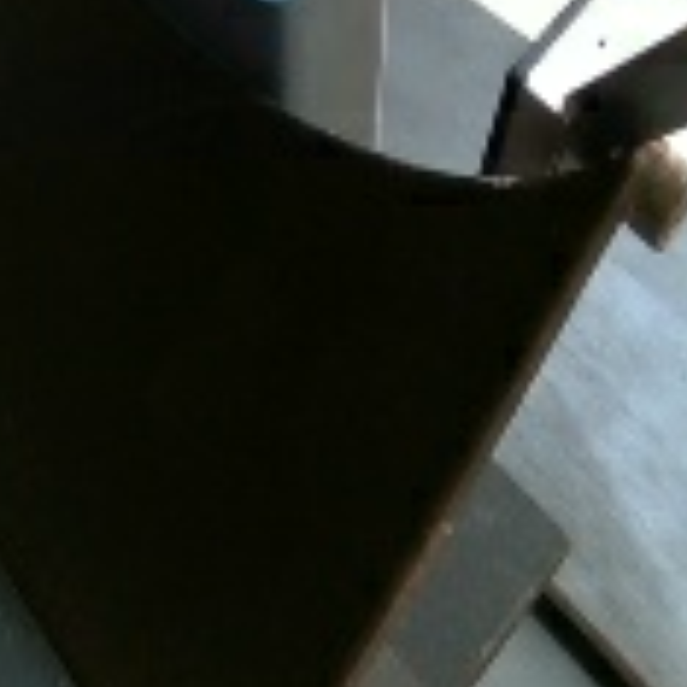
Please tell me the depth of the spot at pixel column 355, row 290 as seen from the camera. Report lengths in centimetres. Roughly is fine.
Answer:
Around 10 centimetres
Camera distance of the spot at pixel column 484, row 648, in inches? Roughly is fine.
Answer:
Around 7 inches
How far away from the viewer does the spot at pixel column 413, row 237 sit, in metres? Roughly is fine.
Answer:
Around 0.10 metres
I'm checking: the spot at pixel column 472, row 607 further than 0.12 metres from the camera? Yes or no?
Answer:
Yes
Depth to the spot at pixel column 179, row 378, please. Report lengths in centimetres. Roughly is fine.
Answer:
Around 11 centimetres
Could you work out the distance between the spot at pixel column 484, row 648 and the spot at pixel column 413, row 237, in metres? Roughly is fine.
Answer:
Around 0.09 metres
